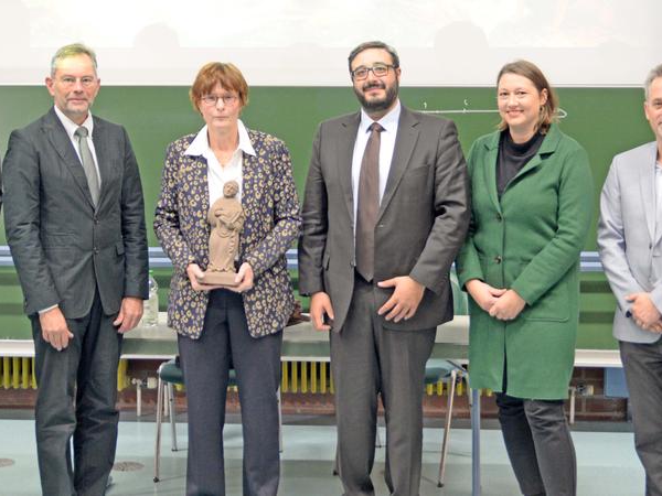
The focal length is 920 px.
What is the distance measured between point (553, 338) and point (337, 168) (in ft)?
2.95

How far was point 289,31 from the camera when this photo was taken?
494 centimetres

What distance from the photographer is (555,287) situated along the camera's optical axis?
3013mm

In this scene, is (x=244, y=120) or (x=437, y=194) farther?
(x=244, y=120)

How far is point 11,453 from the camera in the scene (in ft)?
14.3

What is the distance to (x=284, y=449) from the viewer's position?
4.57 meters

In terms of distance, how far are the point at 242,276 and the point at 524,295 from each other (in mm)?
909

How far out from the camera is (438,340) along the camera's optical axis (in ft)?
11.4

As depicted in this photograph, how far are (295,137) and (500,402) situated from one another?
2181mm

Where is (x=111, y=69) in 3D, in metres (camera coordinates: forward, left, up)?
(4.92, 1.18, 0.96)

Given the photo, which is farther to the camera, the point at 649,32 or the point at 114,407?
the point at 649,32

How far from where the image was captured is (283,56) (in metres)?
4.94

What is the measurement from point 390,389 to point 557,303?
614 mm

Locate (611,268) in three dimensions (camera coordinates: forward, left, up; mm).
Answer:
(3056, -918, -67)

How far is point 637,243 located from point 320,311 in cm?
105

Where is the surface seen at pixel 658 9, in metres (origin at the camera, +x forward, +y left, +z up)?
(4.89, -1.71, 1.25)

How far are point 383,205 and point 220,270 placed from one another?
58cm

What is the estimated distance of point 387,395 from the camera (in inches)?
122

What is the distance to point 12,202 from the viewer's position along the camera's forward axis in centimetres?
307

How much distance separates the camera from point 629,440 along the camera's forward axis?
4.81 m

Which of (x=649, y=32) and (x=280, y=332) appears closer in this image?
(x=280, y=332)
